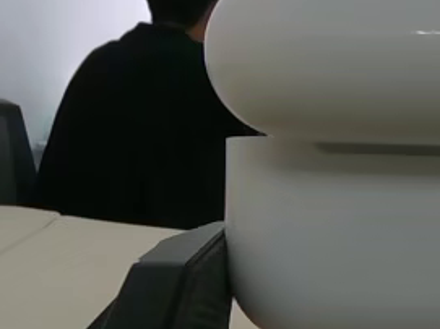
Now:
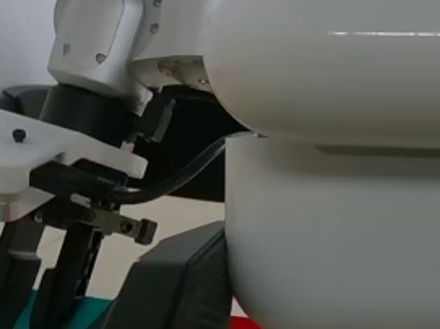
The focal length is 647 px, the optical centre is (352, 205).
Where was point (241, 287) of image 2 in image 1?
on the gripper
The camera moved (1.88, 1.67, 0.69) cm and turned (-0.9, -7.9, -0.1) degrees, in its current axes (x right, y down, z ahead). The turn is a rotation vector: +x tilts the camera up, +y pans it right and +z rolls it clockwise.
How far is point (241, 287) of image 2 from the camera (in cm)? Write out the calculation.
Match in image 1: it moves with the camera, so can't triangulate
Estimated depth ≈ 9.0 cm
